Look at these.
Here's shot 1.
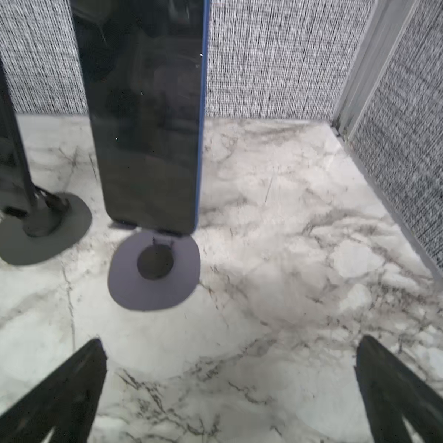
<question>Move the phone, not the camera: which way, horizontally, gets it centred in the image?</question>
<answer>right</answer>
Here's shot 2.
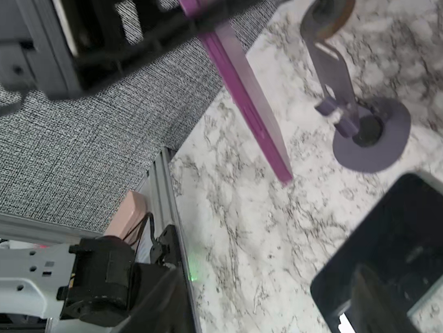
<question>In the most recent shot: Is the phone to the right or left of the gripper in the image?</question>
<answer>right</answer>
